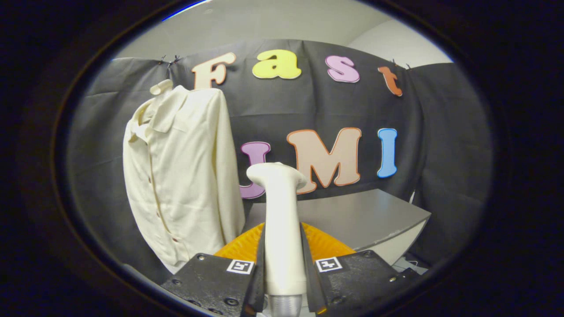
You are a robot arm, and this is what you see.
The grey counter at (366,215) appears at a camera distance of 35.1 cm.
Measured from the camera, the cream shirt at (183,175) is 23.7 cm away.
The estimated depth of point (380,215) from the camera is 32.9 cm.
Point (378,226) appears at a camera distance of 27.9 cm.
